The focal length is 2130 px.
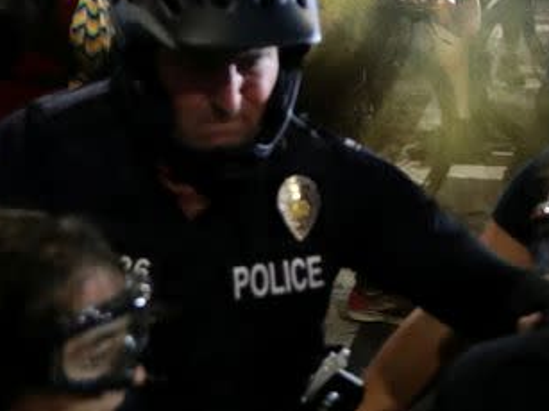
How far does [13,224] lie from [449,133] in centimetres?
750

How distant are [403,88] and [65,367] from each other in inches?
335

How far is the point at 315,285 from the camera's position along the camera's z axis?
317 centimetres

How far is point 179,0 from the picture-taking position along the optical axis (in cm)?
306

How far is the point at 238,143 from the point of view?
10.1 feet

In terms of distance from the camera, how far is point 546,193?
3565 mm

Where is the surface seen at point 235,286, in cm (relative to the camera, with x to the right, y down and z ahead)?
(-6, 12, 310)

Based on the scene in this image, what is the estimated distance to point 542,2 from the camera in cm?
1760

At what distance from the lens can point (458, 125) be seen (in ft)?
33.6

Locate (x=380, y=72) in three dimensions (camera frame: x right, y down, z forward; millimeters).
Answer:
(359, -454, 7254)

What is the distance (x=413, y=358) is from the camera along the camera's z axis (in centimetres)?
349

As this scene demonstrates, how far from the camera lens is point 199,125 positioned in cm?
308

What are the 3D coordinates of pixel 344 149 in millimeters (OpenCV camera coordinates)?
(107, -86, 3279)

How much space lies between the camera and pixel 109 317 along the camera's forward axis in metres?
2.49
